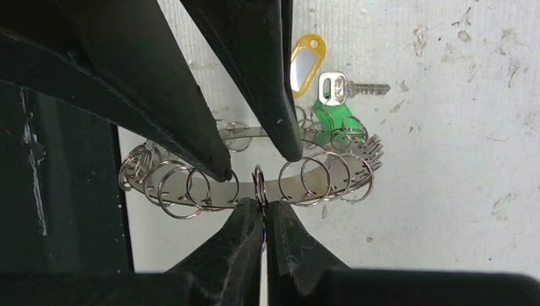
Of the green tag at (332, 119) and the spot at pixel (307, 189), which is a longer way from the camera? The green tag at (332, 119)
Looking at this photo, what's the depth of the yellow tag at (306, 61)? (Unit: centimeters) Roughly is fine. Around 28 centimeters
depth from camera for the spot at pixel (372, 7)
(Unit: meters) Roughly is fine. Around 0.27 meters
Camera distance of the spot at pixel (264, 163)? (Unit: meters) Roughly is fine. Around 0.29 meters
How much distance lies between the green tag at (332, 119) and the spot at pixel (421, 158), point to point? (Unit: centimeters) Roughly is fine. Around 8 centimeters
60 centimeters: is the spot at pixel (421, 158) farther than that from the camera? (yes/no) No
